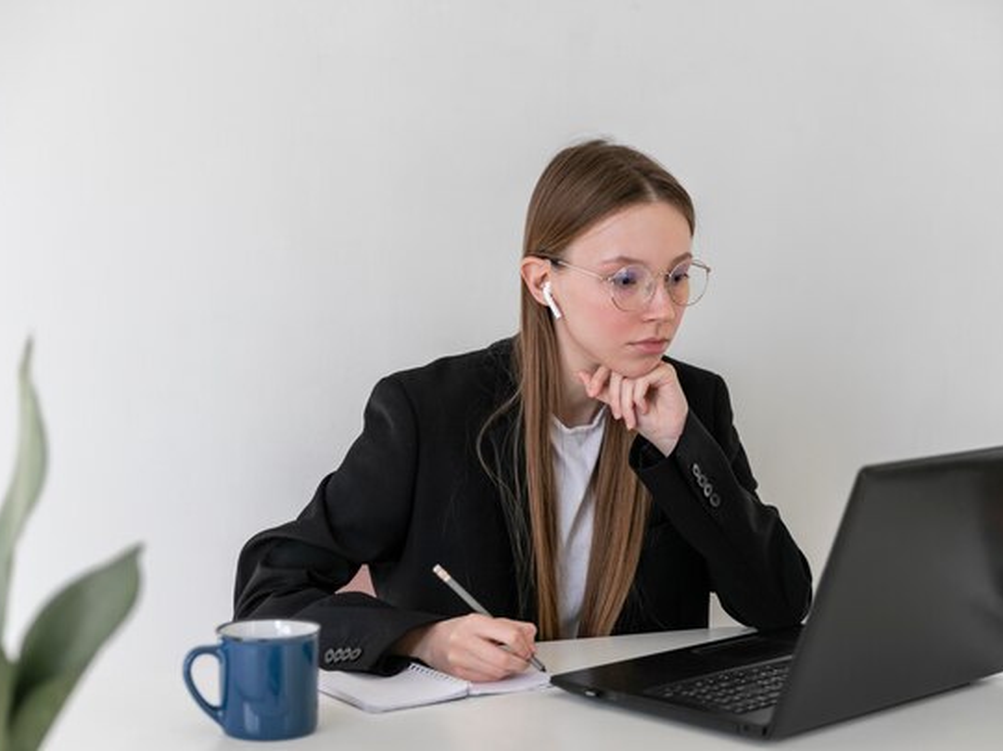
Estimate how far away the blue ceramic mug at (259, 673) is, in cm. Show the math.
Edges: (182, 677), (318, 677)
Physical span ≈ 12.7 cm
Apparent span = 318 − 182 = 136 px
Focal length ≈ 1440 px
Depth = focal length × physical span / apparent span = 1440 × 12.7 / 136 = 134.5 cm
